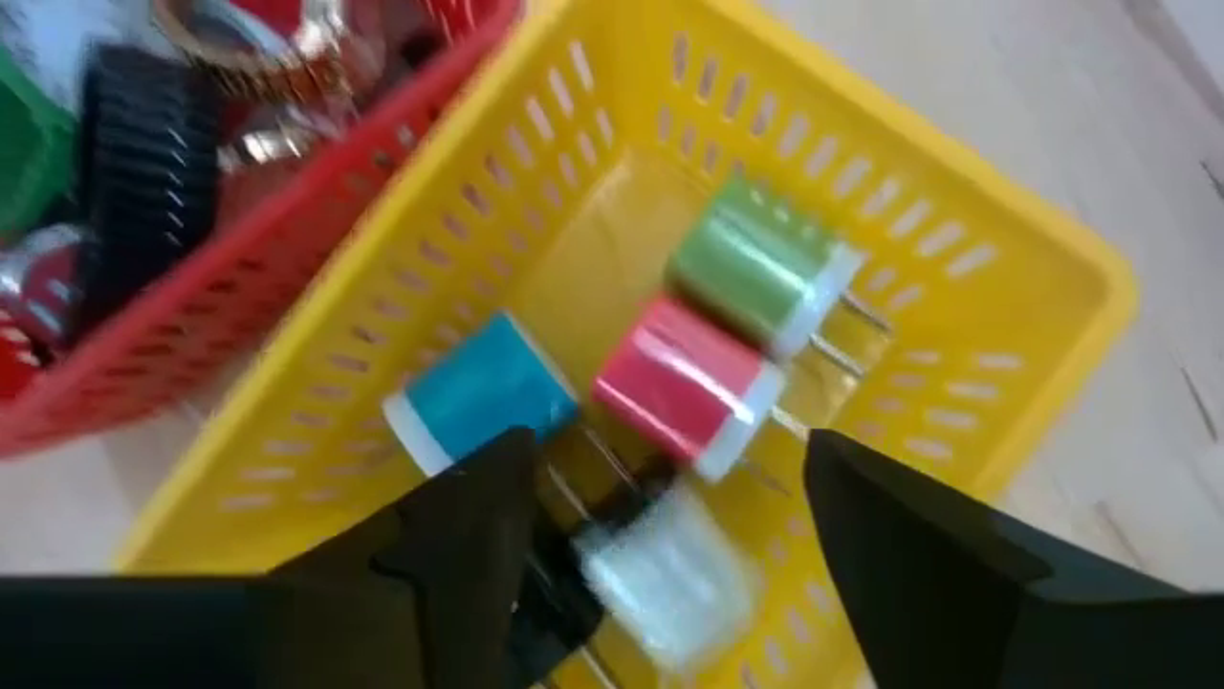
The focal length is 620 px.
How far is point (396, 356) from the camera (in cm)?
14.1
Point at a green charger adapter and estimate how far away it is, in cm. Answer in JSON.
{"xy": [754, 259], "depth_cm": 13.1}
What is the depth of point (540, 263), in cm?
16.1
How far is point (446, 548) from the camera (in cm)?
6.5
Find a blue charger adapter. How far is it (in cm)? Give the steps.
Location: (479, 391)
Edge pixels: (412, 461), (544, 356)
Apparent size = √((544 - 412)² + (461 - 356)²) = 169 px
Physical size ≈ 3.3 cm
Distance = focal length × physical size / apparent size = 620 × 3.3 / 169 = 12.1 cm
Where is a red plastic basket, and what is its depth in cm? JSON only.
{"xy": [327, 211], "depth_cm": 12.3}
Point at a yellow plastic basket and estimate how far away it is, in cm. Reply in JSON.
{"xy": [918, 228], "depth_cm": 12.1}
